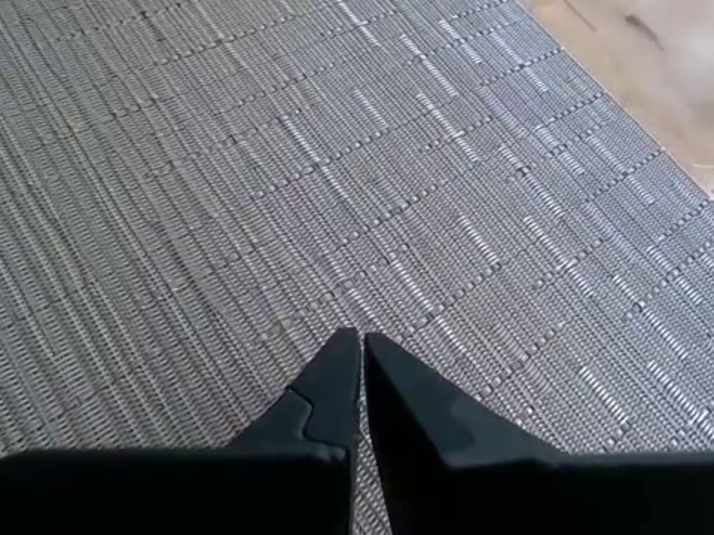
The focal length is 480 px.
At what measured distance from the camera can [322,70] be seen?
0.533 feet

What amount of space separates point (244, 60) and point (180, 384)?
0.11 meters

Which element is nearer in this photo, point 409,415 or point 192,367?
point 409,415

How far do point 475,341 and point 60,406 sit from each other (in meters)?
0.10

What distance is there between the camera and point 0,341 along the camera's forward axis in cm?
10.4

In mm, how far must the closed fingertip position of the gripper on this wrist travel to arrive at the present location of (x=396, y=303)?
28

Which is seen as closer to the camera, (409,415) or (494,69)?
(409,415)

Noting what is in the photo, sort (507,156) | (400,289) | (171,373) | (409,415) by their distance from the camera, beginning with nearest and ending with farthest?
1. (409,415)
2. (171,373)
3. (400,289)
4. (507,156)

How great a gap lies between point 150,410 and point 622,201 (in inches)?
6.51

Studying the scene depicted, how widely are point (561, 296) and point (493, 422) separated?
9.5cm

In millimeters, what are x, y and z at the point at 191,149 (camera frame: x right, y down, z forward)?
(-48, -34, 136)

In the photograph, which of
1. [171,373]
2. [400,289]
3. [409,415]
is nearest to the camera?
[409,415]

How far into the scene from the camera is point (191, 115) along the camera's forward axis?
0.14 meters

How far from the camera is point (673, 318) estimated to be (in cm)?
16.0

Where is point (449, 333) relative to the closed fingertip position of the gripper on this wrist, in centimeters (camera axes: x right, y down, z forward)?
(2.4, -0.1, 2.6)

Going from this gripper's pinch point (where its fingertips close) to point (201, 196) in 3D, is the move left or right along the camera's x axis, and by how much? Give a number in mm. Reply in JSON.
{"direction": "left", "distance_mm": 45}

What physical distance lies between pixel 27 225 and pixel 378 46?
128 mm

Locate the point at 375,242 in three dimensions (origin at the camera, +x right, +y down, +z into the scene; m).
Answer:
(0.005, -0.007, 0.140)

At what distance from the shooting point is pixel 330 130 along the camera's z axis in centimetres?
15.3

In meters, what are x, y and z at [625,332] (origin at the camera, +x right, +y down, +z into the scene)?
(0.081, 0.020, 0.152)

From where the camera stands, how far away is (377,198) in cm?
14.7

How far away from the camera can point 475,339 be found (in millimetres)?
137

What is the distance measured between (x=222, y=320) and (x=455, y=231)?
7.5cm

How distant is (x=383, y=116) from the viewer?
0.529 ft

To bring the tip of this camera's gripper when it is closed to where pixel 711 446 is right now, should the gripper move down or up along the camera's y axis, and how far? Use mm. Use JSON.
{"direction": "down", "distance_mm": 32}

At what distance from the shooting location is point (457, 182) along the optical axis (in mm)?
158

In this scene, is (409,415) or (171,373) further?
(171,373)
